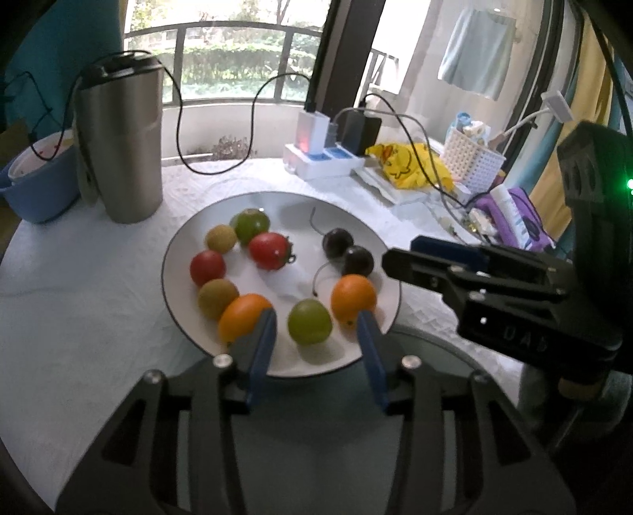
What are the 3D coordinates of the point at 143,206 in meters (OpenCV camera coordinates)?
(-0.175, -0.050, 0.200)

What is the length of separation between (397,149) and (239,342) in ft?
1.050

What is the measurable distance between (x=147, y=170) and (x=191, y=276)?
12.5 centimetres

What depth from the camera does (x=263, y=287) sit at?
0.600 ft

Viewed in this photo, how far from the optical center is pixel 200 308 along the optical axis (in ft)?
0.462

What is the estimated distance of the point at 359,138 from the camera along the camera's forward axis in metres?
0.329

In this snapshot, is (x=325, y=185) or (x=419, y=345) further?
(x=325, y=185)

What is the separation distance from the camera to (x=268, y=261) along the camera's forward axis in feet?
0.581

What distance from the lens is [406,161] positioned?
0.302 meters

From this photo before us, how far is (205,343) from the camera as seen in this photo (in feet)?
0.391

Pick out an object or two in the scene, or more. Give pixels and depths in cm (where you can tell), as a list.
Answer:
- bowl (36, 186)
- basket (473, 164): 33.9 cm
- plate (178, 254): 16.1 cm
- power strip (321, 163): 31.3 cm
- steel tumbler (119, 143): 14.0 cm

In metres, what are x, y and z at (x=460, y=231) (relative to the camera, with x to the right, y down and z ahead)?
(0.215, -0.035, 0.309)

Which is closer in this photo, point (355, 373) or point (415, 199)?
point (355, 373)

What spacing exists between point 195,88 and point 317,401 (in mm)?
1891

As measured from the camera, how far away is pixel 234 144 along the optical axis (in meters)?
1.409

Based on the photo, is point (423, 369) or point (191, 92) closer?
point (423, 369)

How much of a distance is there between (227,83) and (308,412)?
191.6 cm

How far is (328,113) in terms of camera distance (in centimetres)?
37.7
